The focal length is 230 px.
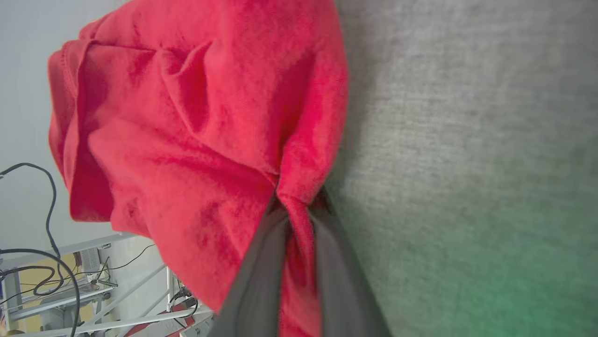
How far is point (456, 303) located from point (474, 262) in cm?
1.5

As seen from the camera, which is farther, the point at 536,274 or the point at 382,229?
the point at 382,229

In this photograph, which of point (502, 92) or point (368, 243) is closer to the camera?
point (502, 92)

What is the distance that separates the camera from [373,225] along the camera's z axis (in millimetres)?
80

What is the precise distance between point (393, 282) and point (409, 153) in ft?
0.149

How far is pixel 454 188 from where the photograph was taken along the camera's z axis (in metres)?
0.063

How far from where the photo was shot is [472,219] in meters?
0.061

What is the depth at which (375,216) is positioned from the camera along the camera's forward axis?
79 millimetres

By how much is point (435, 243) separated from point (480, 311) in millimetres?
22

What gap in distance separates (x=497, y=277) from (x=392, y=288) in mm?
32

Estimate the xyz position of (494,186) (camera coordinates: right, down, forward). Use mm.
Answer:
(50, 6, 57)

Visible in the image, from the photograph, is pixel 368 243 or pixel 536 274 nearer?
pixel 536 274

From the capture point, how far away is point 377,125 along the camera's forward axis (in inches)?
2.88

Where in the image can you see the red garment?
(196, 122)

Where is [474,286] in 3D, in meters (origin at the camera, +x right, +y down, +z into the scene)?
(0.051, 0.035, 0.063)

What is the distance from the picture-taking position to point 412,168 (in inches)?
2.72

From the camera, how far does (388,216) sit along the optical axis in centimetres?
7.6

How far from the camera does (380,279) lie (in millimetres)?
81
